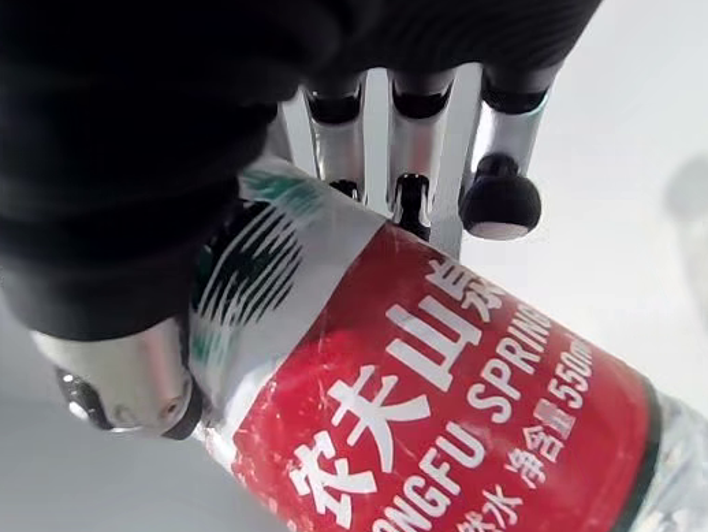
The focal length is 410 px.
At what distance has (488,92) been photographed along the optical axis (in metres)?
0.09

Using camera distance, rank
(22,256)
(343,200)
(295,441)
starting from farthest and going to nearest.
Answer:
(343,200) → (295,441) → (22,256)

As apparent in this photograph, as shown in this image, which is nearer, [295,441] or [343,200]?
[295,441]

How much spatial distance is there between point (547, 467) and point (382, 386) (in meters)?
0.03

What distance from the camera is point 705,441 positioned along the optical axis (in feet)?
0.23

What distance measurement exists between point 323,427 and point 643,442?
0.05 metres

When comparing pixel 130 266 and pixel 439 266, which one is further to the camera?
pixel 439 266

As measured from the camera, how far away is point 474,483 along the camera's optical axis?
0.214 ft

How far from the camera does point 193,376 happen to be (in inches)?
3.17

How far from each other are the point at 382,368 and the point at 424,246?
0.03 m

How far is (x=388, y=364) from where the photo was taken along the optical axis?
7.2 cm

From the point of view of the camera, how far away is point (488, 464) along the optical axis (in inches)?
2.60

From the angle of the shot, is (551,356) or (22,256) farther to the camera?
(551,356)

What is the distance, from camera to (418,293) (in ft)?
0.26

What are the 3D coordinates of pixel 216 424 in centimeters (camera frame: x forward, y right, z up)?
(7.9, -2.8, -3.2)

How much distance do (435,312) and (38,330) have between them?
64mm

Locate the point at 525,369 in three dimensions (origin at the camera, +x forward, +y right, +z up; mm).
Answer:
(73, 30, -18)

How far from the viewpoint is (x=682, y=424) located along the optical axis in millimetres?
72

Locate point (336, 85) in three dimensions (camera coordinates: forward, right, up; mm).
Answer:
(117, -5, 49)

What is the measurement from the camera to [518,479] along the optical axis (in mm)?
65

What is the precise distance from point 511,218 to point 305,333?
0.205ft

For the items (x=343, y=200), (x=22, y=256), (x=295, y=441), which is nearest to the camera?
(x=22, y=256)
